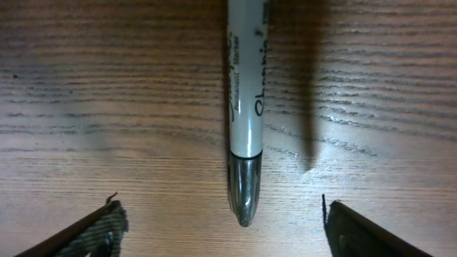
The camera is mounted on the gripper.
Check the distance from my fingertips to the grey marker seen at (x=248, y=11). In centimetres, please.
Approximately 7.4cm.
